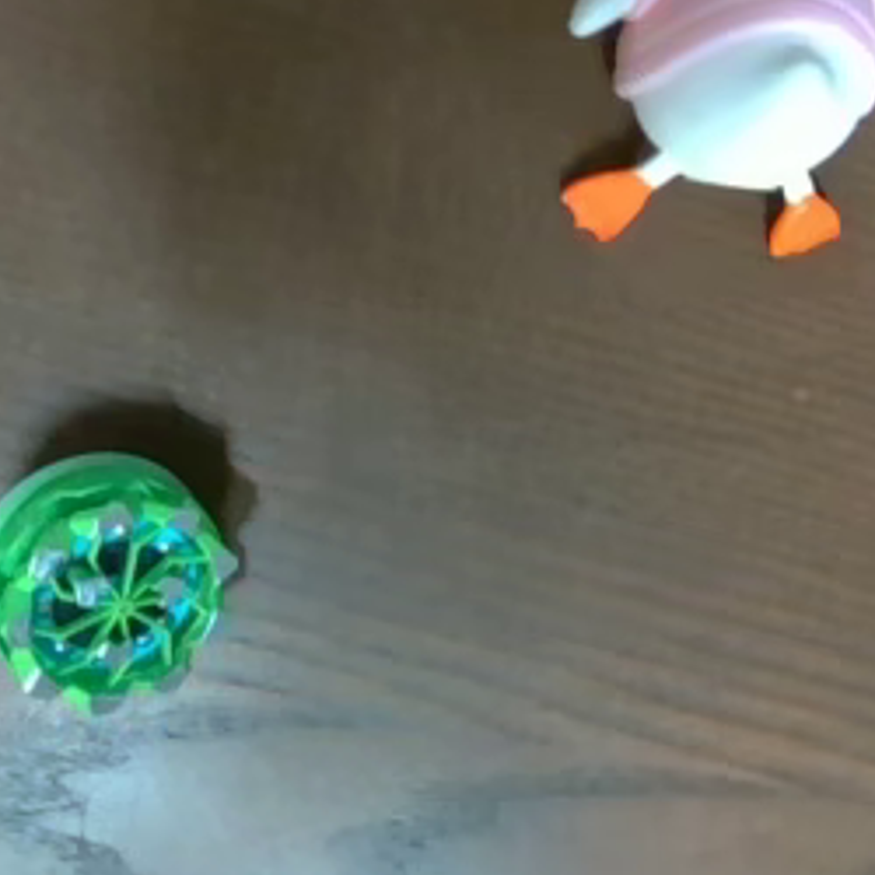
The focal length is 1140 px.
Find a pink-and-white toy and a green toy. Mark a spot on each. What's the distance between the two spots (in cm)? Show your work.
Pink-and-white toy: at (754, 5), depth ~ 22.0 cm
Green toy: at (99, 572), depth ~ 22.9 cm
Difference across the image ~ 17.0 cm
Depth difference = 22.9 - 22.0 = 0.9 cm
Total distance = sqrt(difference across the image**2 + depth difference**2) = sqrt(17.0**2 + 0.9**2) = 17.0 cm
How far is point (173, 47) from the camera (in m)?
0.250
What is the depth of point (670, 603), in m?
0.281
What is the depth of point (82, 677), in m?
0.234
